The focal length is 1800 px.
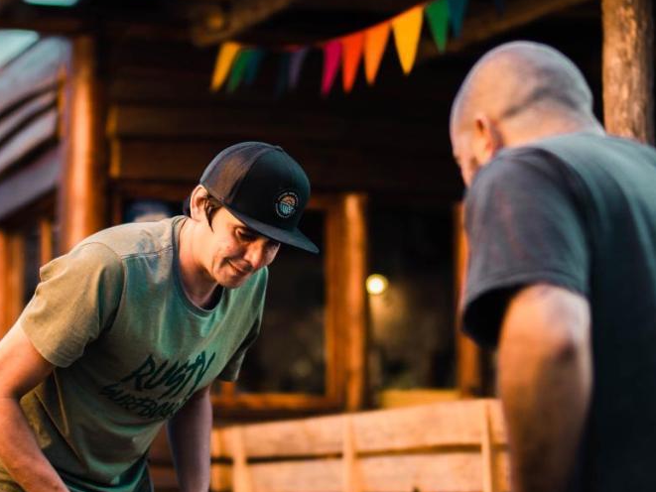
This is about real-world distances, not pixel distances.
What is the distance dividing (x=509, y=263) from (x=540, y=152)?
18cm

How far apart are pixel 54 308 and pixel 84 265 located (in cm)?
12

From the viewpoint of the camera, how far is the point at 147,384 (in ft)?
13.8

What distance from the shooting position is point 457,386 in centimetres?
1095

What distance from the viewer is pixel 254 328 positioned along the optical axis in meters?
4.61

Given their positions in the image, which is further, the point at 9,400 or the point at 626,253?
the point at 9,400

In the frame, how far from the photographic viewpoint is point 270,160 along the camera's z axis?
157 inches

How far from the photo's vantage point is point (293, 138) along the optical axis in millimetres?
10360

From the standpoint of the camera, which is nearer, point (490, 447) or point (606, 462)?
point (606, 462)

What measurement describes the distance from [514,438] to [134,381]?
6.18 feet

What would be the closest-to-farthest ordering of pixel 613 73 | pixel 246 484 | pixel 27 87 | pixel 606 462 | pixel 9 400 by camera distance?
1. pixel 606 462
2. pixel 9 400
3. pixel 613 73
4. pixel 246 484
5. pixel 27 87

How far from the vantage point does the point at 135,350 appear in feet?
13.5

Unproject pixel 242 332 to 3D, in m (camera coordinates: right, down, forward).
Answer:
(-0.22, 0.22, 4.53)

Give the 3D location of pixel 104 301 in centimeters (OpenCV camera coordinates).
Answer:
(-50, 12, 398)

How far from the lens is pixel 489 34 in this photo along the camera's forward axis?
30.0 ft

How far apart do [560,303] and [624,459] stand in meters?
0.24

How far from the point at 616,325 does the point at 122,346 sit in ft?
6.08

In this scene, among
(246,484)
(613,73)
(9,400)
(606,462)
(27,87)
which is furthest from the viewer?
(27,87)

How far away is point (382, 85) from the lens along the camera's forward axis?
34.9 feet

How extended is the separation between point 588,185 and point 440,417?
17.1ft

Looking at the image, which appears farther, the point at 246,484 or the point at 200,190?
the point at 246,484

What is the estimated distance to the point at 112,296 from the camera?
13.1ft

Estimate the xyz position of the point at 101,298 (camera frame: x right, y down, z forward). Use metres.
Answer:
(-0.50, 0.12, 3.97)
